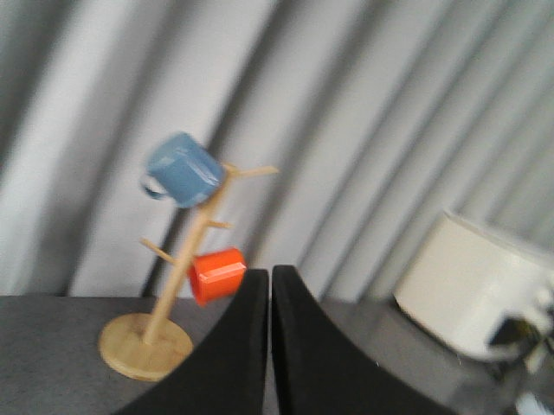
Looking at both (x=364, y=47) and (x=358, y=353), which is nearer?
(x=358, y=353)

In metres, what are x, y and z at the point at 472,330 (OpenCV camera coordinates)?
(0.404, 0.295, 0.888)

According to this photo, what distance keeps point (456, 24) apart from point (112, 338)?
0.75 metres

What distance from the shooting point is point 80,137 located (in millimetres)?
550

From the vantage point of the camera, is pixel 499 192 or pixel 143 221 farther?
pixel 499 192

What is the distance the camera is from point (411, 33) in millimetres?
717

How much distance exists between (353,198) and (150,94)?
438 millimetres

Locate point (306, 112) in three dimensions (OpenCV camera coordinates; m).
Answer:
(0.048, -0.126, 0.703)

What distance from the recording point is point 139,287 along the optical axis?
683mm

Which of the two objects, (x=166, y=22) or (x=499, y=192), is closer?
(x=166, y=22)

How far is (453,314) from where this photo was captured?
35.86 inches

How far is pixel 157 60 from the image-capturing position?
22.43 inches

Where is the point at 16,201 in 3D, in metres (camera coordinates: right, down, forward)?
(-0.325, 0.016, 0.532)

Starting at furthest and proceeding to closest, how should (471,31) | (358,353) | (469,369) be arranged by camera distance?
(469,369) > (471,31) > (358,353)

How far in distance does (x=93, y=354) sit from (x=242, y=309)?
1.753 feet

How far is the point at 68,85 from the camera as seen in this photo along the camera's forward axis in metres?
0.50

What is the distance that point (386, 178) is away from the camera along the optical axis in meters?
0.84

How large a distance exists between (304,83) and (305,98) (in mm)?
25

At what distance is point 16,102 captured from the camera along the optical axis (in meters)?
0.52

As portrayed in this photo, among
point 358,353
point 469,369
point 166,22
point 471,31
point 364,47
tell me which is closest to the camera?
point 358,353

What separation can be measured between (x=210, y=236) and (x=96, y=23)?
355 millimetres

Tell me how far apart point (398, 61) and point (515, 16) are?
268 mm

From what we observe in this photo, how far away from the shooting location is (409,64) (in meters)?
0.74
